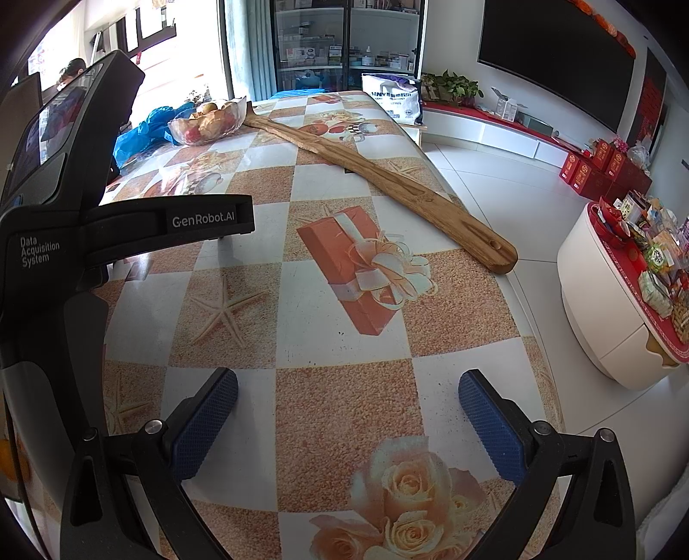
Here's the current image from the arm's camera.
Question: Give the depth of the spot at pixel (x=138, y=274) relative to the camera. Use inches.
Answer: Roughly 5.9 in

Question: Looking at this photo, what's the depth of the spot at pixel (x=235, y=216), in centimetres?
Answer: Roughly 11.3 cm

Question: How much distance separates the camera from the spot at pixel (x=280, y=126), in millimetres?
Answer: Roughly 288 mm

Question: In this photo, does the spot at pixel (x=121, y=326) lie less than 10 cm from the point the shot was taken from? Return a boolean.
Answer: False

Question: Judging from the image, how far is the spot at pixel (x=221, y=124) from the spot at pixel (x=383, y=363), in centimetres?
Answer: Roughly 35.6 cm

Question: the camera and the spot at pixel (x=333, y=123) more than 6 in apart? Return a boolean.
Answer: True

